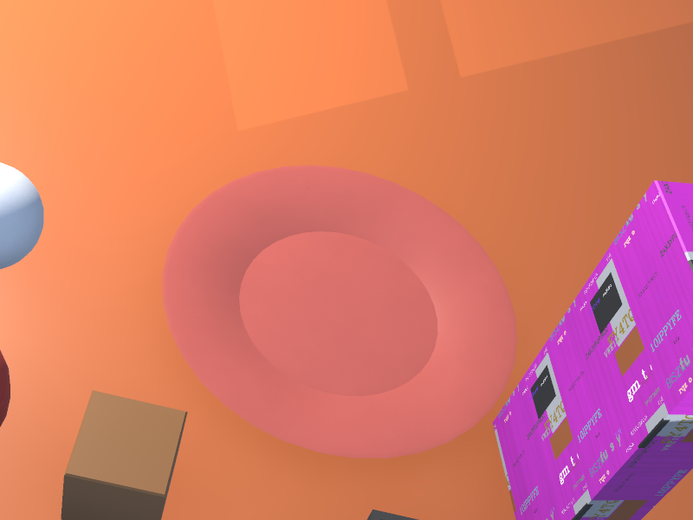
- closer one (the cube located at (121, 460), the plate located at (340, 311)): the cube
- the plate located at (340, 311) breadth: 8 inches
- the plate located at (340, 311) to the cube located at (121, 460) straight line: 7 inches
